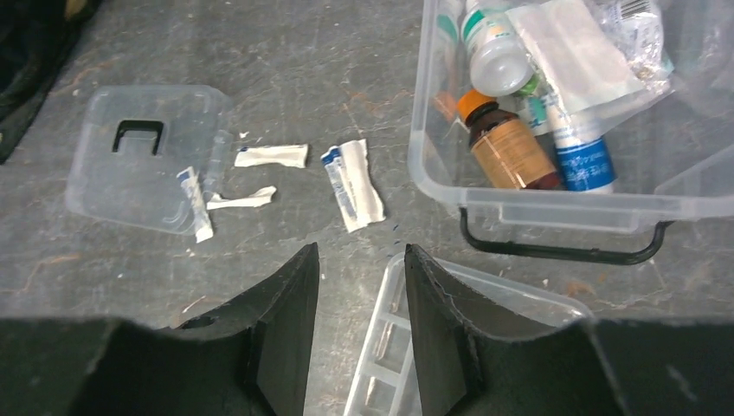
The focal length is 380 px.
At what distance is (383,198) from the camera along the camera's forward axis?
13.56 inches

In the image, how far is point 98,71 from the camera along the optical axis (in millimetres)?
521

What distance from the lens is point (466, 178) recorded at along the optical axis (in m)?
0.32

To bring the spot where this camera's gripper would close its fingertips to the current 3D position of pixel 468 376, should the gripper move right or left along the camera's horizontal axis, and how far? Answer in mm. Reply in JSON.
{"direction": "right", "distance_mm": 17}

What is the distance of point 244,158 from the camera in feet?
1.30

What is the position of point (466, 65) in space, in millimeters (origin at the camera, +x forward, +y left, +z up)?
(332, -91, 128)

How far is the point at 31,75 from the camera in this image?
1.720 feet

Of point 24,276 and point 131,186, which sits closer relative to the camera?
point 131,186

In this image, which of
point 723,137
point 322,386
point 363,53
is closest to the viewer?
point 723,137

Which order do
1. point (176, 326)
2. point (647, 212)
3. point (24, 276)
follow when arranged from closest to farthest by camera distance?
point (647, 212), point (176, 326), point (24, 276)

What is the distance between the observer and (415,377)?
0.31m

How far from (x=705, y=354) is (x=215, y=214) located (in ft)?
1.39

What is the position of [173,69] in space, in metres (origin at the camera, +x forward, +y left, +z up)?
(0.469, 0.242, 0.176)

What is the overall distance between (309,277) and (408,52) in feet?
0.99

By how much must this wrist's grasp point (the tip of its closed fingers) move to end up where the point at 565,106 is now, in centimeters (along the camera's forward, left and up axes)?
(9.2, -13.2, 8.4)

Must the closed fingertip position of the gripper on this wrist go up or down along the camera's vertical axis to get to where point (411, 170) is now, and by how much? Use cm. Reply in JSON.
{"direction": "up", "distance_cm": 3.9}

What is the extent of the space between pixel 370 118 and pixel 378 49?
72mm

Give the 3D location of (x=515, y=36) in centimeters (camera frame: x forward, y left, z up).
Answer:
(25.7, -10.4, 11.9)

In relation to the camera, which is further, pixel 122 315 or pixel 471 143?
pixel 122 315

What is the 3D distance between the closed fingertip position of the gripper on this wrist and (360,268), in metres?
0.20

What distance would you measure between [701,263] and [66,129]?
72.5cm

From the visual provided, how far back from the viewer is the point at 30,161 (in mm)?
541

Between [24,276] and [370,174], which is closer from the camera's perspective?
[370,174]

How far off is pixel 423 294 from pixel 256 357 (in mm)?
49

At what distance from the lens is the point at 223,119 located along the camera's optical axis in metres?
0.43

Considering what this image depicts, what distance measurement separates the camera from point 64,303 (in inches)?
18.44

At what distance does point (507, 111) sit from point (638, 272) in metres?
0.15
